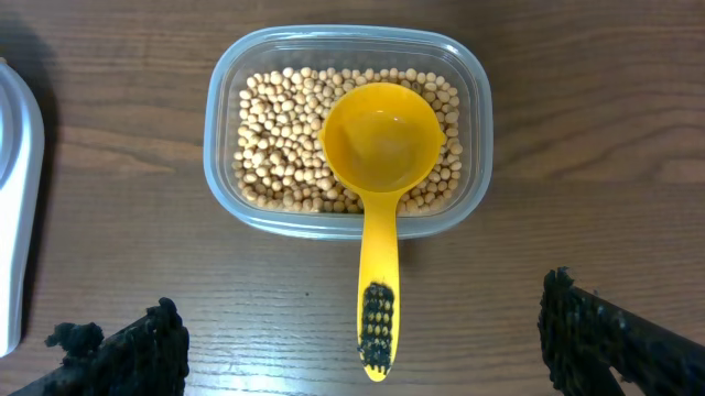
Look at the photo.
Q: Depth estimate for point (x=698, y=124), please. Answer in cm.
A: 27.7cm
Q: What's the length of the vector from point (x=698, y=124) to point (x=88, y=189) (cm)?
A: 47.4cm
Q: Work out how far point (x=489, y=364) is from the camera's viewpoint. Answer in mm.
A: 256mm
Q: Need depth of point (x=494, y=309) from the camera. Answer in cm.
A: 26.0cm
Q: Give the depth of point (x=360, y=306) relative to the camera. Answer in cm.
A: 18.3cm
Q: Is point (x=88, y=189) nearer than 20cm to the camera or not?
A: Nope
